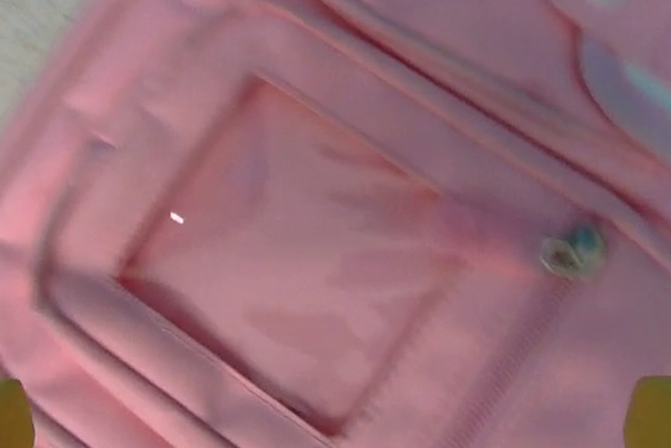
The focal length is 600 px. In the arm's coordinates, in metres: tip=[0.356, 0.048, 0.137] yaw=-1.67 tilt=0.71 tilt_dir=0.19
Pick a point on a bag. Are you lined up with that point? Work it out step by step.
Bag: at (331, 270)
Going straight down, the gripper lands at: (384, 370)
Error right in the image ≈ -0.014 m
Error up in the image ≈ 0.025 m
Image right, in the arm's axes = (cos(yaw), sin(yaw)) = (cos(-1.67), sin(-1.67)) = (-0.099, -0.995)
Image up, in the arm's axes = (-sin(yaw), cos(yaw)) = (0.995, -0.099)
Move = error right × image right + error up × image up = -0.014 × (-0.099, -0.995) + 0.025 × (0.995, -0.099) = (0.026, 0.011) m
New position = tip + move = (0.356, 0.048) + (0.026, 0.011) = (0.382, 0.059) m
Length of the move = √(0.026² + 0.011²) = 0.028 m
Lined up (within 0.02 m)? 0.028 ≥ 0.02, so no
